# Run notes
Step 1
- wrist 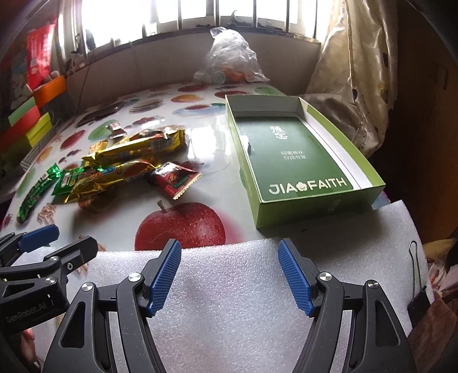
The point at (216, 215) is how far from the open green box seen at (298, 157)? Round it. About 13 cm.
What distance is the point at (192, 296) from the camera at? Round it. About 11 cm.
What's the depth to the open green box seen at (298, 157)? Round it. About 21 cm.
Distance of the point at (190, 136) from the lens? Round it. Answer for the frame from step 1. About 25 cm.
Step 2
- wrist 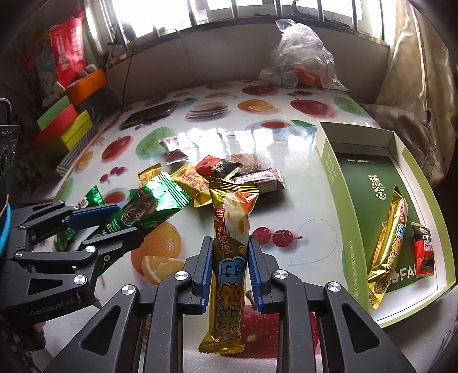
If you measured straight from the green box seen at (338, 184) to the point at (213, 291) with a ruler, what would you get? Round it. About 15 cm.
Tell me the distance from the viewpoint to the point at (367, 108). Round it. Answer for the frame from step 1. About 40 cm.
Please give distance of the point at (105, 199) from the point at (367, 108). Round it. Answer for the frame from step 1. About 72 cm.
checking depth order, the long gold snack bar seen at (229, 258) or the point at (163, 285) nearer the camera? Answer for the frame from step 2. The point at (163, 285).
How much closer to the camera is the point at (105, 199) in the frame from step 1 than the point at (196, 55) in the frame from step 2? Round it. 27 cm.
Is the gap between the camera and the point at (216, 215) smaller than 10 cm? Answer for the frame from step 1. Nope.
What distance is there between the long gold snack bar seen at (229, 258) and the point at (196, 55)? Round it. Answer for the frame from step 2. About 61 cm.
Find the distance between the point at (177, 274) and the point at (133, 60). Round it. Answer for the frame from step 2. About 71 cm.
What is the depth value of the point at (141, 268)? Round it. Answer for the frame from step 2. About 16 cm.
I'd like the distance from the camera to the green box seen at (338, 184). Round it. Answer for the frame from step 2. About 16 cm.
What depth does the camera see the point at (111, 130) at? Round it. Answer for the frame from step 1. About 27 cm.
